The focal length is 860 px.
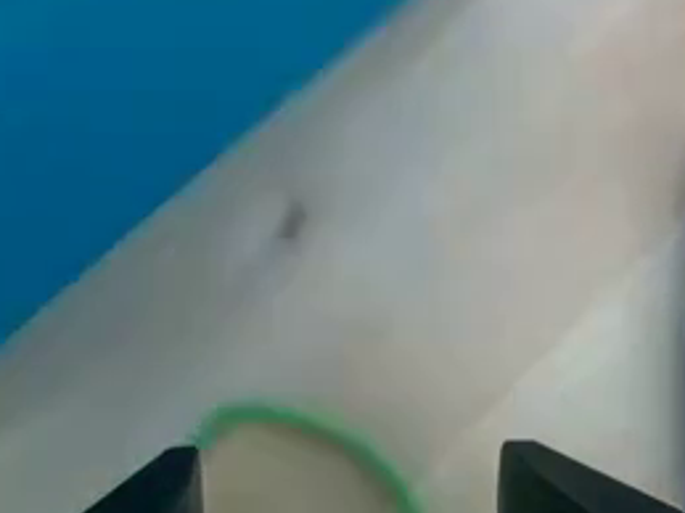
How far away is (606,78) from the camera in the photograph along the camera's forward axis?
0.139m

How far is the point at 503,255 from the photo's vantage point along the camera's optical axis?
13.1 centimetres

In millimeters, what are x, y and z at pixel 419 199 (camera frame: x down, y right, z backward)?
(-8, 11, -133)

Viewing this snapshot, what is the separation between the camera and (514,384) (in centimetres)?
12.6

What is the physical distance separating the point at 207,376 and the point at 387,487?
1.21 inches

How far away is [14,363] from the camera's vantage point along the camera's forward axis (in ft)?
0.410

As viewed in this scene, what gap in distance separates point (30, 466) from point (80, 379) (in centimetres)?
1.5

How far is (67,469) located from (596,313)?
0.081 metres

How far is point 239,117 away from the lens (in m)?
0.129

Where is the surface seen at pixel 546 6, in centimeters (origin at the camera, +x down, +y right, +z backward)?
(-3.9, 3.2, -14.3)

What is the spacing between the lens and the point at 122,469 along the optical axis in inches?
4.77

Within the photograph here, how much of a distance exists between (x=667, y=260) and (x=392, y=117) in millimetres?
46

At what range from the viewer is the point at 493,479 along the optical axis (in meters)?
0.122

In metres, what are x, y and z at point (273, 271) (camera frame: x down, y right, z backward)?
(0.002, -0.011, -0.130)

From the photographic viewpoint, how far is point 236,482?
0.121 meters

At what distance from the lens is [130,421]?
123 mm

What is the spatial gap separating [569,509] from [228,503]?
0.172 ft

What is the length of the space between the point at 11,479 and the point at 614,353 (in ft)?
0.296
